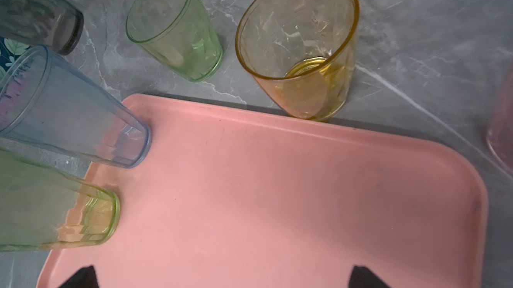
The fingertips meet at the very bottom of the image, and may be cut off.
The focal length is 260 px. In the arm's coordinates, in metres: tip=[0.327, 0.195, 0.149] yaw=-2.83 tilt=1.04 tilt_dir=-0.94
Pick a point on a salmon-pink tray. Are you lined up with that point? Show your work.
Salmon-pink tray: at (264, 201)
Spot straight below the gripper: (301, 279)
Offset right in the picture ≈ -0.021 m
Offset up in the picture ≈ 0.057 m
Picture right, in the arm's axes = (cos(yaw), sin(yaw)) = (cos(-2.83), sin(-2.83)) = (-0.952, -0.307)
Picture up, in the arm's axes = (-sin(yaw), cos(yaw)) = (0.307, -0.952)
Move = offset right × picture right + offset up × picture up = -0.021 × (-0.952, -0.307) + 0.057 × (0.307, -0.952) = (0.037, -0.048) m
Target = tip + move = (0.327, 0.195) + (0.037, -0.048) = (0.364, 0.147) m
Distance to move = √(0.037² + (-0.048)²) = 0.061 m
Lined up (within 0.02 m)? 0.061 ≥ 0.02, so no
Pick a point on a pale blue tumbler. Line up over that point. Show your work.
Pale blue tumbler: at (50, 109)
Spot straight below the gripper: (301, 279)
Offset right in the picture ≈ -0.156 m
Offset up in the picture ≈ 0.117 m
Picture right, in the arm's axes = (cos(yaw), sin(yaw)) = (cos(-2.83), sin(-2.83)) = (-0.952, -0.307)
Picture up, in the arm's axes = (-sin(yaw), cos(yaw)) = (0.307, -0.952)
Move = offset right × picture right + offset up × picture up = -0.156 × (-0.952, -0.307) + 0.117 × (0.307, -0.952) = (0.184, -0.063) m
Target = tip + move = (0.327, 0.195) + (0.184, -0.063) = (0.511, 0.132) m
Distance to move = √(0.184² + (-0.063)²) = 0.194 m
Lined up before moving (within 0.02 m)? 0.194 ≥ 0.02, so no
